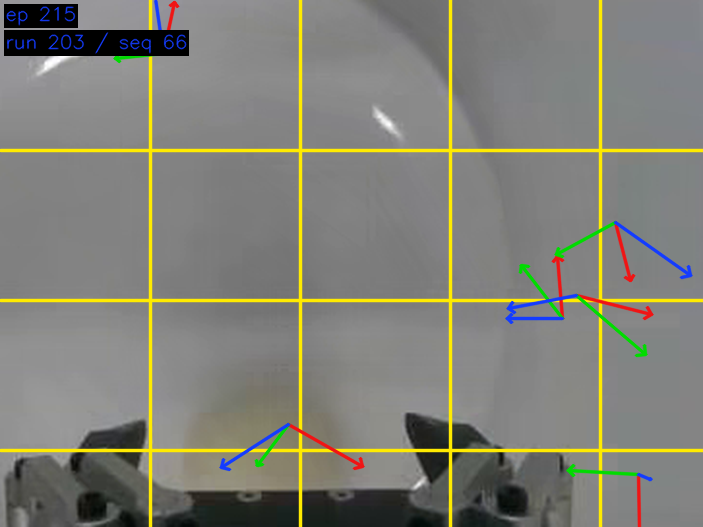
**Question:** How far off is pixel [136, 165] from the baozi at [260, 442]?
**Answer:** 14.9 centimeters

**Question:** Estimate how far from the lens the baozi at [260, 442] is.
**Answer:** 31.5 centimeters

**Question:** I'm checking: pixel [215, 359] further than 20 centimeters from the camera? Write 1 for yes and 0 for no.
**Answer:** 1

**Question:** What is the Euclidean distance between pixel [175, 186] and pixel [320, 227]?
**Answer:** 7.5 centimeters

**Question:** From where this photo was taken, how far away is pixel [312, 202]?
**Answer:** 32.2 centimeters

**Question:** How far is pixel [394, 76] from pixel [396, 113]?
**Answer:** 1.8 centimeters

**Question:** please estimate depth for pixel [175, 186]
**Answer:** 30.0 centimeters

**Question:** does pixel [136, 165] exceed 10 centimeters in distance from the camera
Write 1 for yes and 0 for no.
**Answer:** 1

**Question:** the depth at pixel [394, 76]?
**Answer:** 32.4 centimeters

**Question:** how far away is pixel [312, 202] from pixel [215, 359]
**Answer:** 9.2 centimeters

